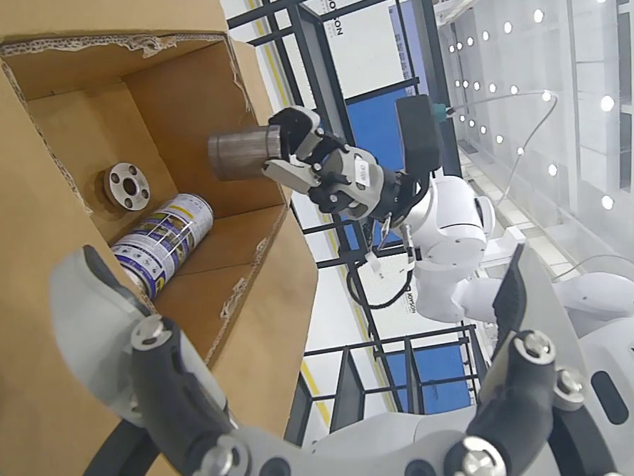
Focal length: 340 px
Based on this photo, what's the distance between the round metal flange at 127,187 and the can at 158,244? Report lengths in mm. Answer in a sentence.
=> The segment joining the round metal flange at 127,187 and the can at 158,244 has a length of 89 millimetres.
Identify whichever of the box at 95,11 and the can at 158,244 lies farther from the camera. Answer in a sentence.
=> Comparing how far the box at 95,11 and the can at 158,244 are from the camera, the farther is the can.
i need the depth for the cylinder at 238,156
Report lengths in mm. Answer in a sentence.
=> The distance from the camera to the cylinder at 238,156 is 330 millimetres.
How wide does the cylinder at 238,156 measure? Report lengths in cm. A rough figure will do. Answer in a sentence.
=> From the image, the width of the cylinder at 238,156 is estimated at 5 centimetres.
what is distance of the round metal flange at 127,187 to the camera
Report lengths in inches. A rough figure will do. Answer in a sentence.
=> The round metal flange at 127,187 sits 15 inches from the camera.
